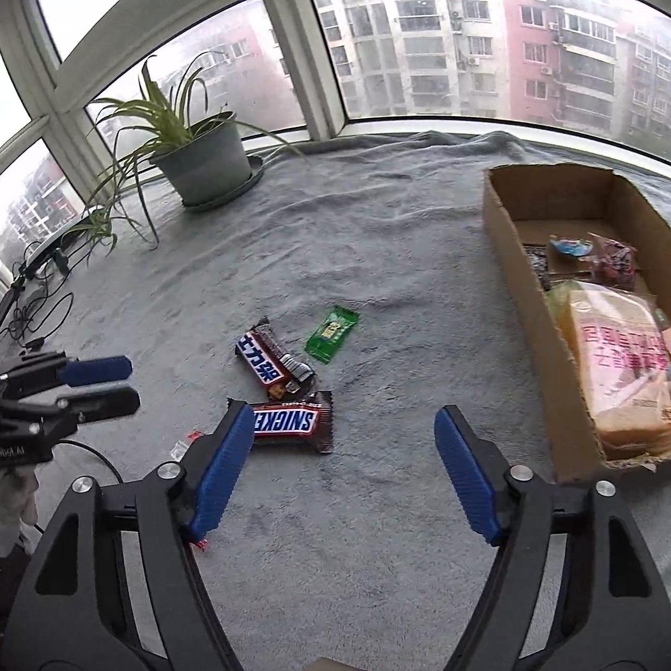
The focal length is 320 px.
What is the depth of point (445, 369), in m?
0.211
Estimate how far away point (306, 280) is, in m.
0.292
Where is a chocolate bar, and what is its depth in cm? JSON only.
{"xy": [286, 378], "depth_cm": 22.1}
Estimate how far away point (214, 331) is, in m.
0.284
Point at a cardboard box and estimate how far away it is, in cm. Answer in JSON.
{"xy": [530, 203], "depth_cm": 25.5}
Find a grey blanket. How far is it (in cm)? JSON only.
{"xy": [349, 555], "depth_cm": 15.5}
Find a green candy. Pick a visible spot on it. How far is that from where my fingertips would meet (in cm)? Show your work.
Where the fingertips would meet: pixel (343, 414), depth ≈ 12.9 cm
Green candy: pixel (323, 343), depth ≈ 24.4 cm
Forward = object depth − fingertip depth = 24.4 − 12.9 = 11.5 cm
Right of the fingertips ≈ -1.4 cm
Down from the fingertips ≈ -2.3 cm
Straight-line distance = √(forward² + right² + down²) = √(11.5² + (-1.4)² + (-2.3)²) = 11.8 cm
